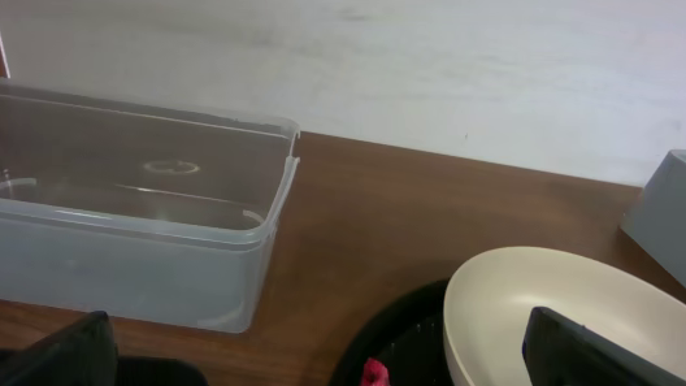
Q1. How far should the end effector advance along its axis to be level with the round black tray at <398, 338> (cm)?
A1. 15.5 centimetres

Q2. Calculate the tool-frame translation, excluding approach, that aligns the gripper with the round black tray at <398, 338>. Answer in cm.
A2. Right by 5.4 centimetres; down by 16.5 centimetres

